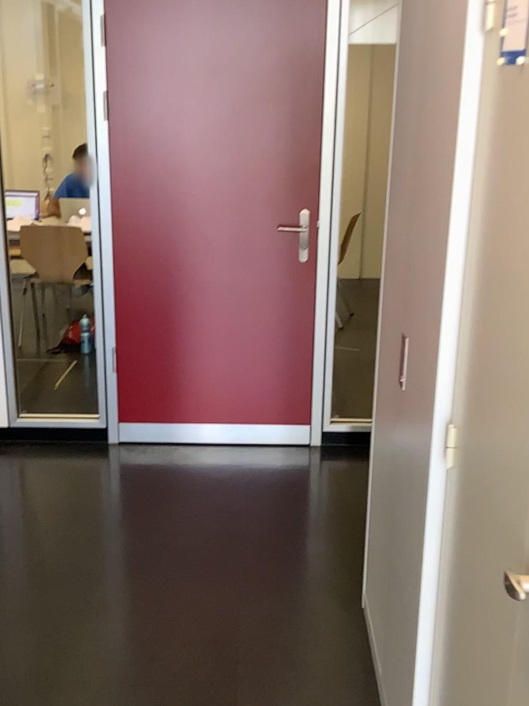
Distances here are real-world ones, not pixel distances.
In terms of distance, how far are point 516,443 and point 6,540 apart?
2446 millimetres

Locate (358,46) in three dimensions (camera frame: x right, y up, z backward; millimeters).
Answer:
(408, 1325, -4130)

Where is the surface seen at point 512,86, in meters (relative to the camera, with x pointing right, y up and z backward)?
(0.38, 0.41, -1.47)

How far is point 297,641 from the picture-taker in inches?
111

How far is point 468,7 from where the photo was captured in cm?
166

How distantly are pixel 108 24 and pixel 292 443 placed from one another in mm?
2025

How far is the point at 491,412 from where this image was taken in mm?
1601

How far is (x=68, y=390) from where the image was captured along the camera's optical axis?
185 inches

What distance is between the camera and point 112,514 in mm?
3657

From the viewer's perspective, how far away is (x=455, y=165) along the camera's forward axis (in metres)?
1.74

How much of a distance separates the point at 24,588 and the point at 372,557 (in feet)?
4.01

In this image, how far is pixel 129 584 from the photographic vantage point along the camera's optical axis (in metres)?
3.13

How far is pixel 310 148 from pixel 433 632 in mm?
2657

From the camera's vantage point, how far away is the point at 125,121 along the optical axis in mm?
4095

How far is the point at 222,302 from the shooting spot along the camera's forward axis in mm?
4325

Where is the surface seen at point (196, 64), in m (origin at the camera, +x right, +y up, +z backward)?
(-0.29, 1.23, -4.05)

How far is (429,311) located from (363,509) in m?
1.07
